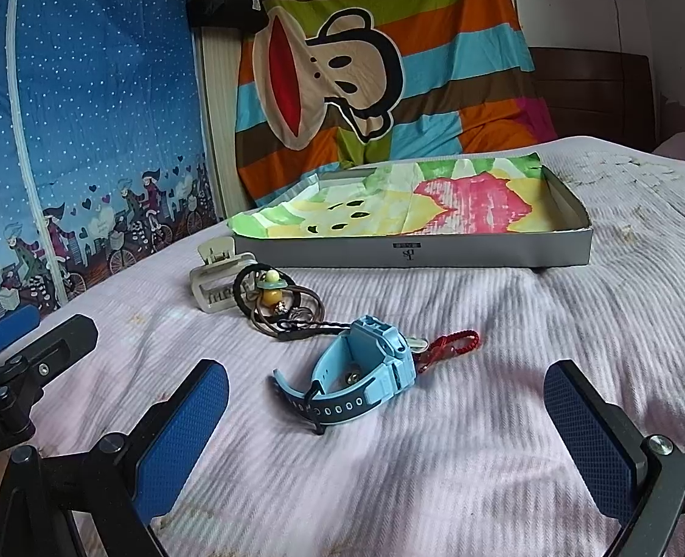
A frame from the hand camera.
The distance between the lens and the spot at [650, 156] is 41 cm.
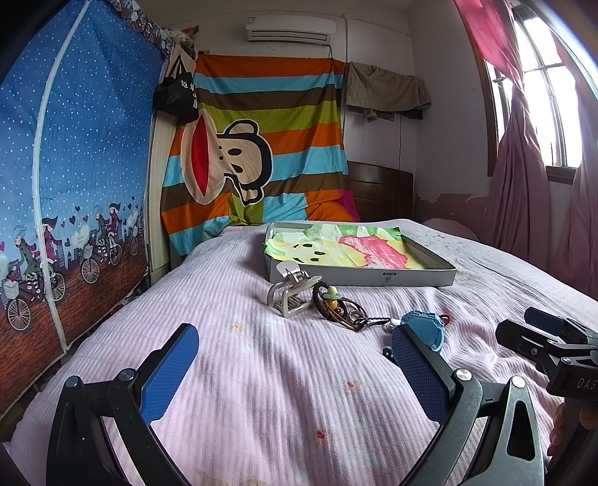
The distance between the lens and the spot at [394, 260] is 47 cm.
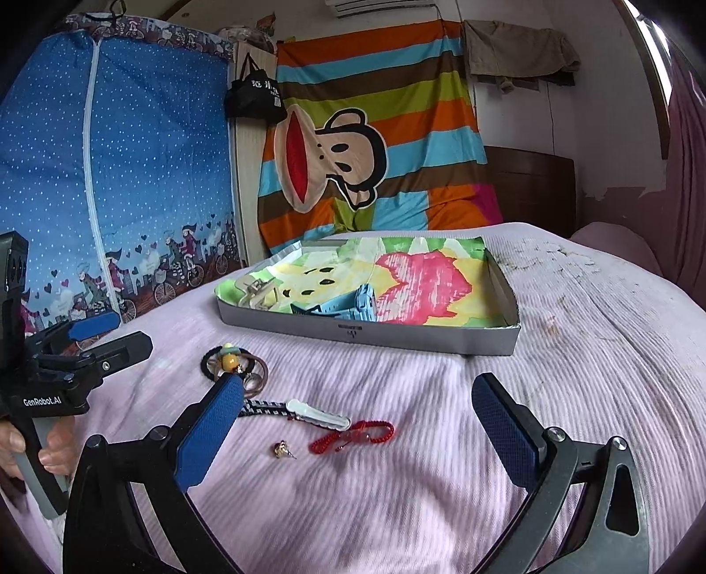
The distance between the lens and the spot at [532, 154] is 122 cm.
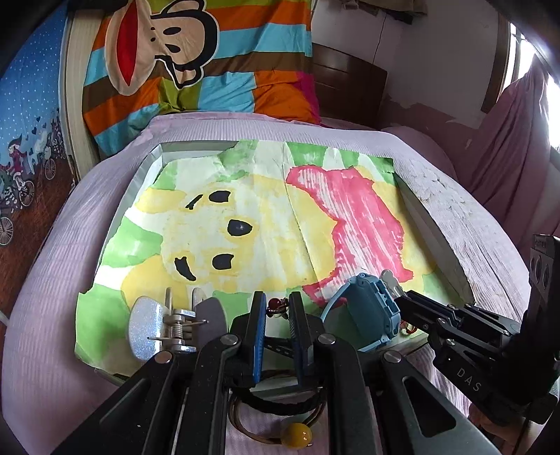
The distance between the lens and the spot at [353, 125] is 129 cm.
